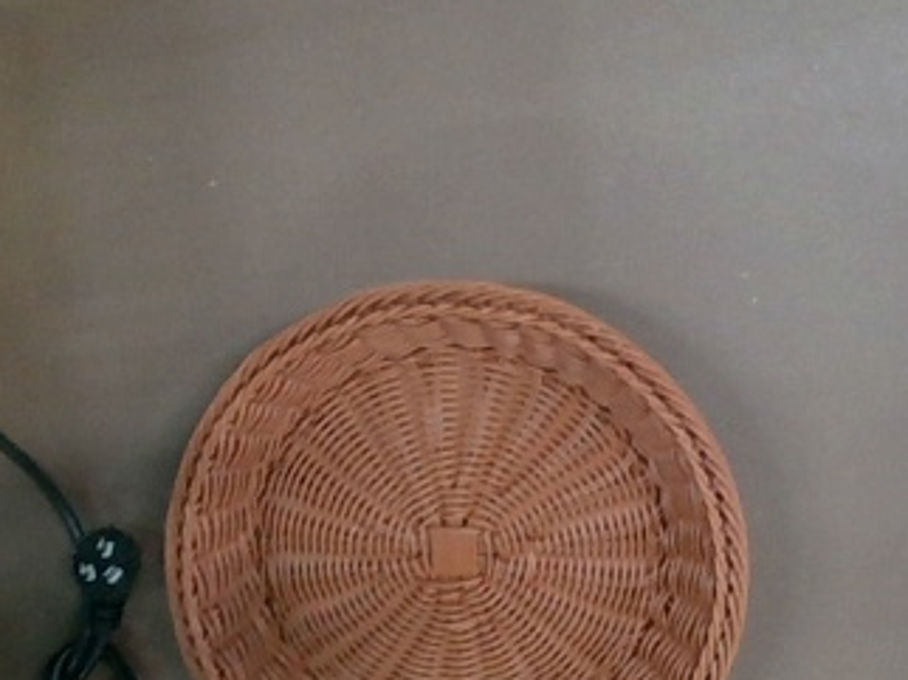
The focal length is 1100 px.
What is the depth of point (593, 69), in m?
0.56
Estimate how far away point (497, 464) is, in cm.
57.6
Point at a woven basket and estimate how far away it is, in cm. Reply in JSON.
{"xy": [458, 562], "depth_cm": 58.5}
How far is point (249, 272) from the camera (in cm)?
58.7
